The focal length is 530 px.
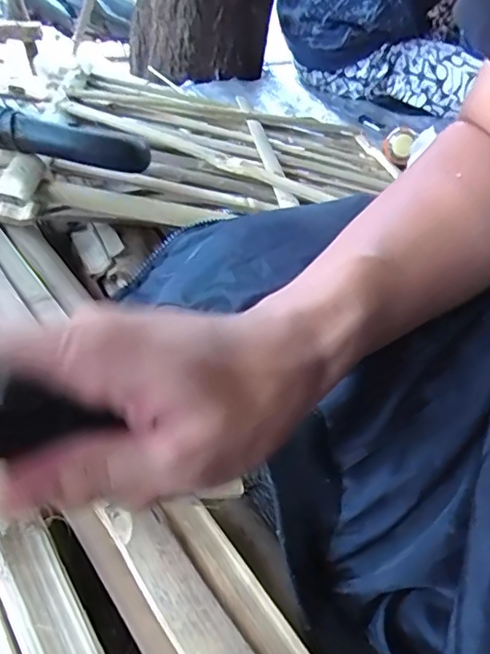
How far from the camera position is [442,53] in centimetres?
112.4

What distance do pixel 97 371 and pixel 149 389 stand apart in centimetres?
1.7

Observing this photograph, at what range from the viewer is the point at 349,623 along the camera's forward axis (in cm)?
27.6

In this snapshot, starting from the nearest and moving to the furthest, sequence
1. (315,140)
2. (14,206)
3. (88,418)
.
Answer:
(88,418) → (14,206) → (315,140)

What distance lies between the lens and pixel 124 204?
473 mm

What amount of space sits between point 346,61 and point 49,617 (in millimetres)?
1225

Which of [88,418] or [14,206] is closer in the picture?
[88,418]

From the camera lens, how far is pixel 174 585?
252 millimetres

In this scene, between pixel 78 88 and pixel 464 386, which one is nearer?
pixel 464 386

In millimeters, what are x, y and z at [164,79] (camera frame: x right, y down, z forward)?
(-176, -541, 1195)

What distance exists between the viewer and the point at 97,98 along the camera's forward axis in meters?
0.67

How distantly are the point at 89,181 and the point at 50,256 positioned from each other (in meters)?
0.09

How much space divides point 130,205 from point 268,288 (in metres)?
0.21

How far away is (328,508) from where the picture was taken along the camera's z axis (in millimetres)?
284

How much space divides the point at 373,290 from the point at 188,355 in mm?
101

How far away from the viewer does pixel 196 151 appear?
619 mm

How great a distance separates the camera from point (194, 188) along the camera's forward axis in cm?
56.1

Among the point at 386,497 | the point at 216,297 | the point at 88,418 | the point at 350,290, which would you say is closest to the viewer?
the point at 88,418

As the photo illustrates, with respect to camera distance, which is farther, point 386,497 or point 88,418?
point 386,497

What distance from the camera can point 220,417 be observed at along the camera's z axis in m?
0.17

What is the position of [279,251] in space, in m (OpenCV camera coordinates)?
(0.022, -0.048, 0.343)

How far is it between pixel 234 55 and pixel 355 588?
1166 mm

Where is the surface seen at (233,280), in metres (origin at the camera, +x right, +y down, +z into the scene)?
(-0.007, -0.029, 0.340)
